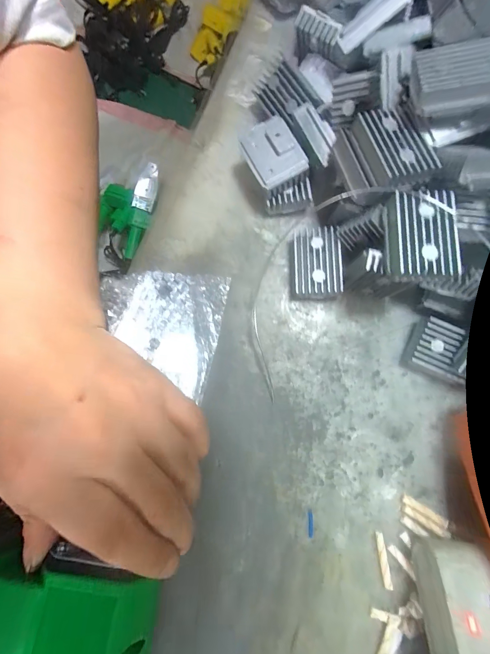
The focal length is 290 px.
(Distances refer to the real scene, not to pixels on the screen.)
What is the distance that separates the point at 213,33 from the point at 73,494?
1515mm

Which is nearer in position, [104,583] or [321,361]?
[104,583]

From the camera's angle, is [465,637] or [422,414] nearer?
[465,637]

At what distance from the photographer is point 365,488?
0.607 feet

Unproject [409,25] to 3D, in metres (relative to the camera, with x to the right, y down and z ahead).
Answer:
(0.100, -0.183, 0.179)

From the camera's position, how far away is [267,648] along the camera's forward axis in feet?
0.551

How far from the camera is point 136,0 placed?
3.655 feet

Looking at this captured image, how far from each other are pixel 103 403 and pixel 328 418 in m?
0.134

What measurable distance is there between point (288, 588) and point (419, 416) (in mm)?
132

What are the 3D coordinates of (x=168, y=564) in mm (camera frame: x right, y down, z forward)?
(-36, 110, 137)

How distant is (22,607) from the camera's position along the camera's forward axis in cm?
12.5

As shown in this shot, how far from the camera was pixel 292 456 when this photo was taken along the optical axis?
7.35 inches

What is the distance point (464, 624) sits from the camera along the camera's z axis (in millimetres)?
141

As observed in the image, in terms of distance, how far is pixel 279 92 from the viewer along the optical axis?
212 millimetres

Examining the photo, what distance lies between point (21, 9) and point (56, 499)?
249 mm

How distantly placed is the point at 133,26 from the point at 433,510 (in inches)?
66.39

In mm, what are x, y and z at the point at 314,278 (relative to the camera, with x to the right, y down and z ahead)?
(46, -32, 193)

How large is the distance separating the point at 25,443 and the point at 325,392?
159 mm

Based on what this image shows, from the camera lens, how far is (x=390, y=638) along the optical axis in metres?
0.168

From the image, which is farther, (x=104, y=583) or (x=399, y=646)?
(x=399, y=646)

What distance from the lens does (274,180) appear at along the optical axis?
190 mm
